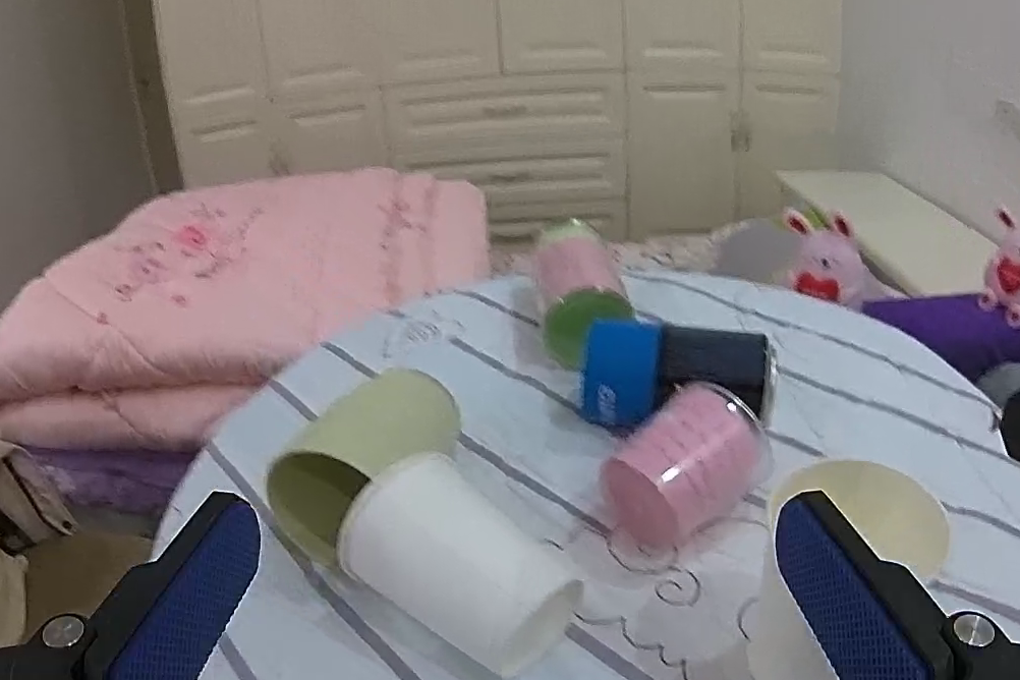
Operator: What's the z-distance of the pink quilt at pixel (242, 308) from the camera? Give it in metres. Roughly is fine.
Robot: 0.91 metres
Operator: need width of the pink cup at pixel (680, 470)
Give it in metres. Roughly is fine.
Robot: 0.08 metres
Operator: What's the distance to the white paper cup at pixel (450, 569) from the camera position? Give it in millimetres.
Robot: 226 millimetres
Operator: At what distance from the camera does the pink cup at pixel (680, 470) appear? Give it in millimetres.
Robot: 275 millimetres
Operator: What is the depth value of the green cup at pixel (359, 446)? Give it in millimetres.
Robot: 272 millimetres
